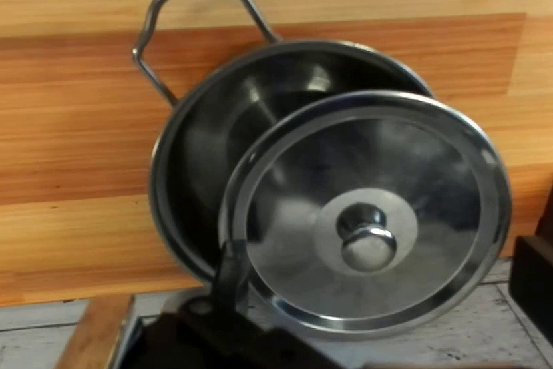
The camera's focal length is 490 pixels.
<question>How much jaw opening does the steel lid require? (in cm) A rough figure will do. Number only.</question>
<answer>9</answer>
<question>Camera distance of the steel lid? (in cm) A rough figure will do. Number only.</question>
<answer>15</answer>
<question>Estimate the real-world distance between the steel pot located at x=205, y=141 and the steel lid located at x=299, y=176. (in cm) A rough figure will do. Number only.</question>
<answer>4</answer>
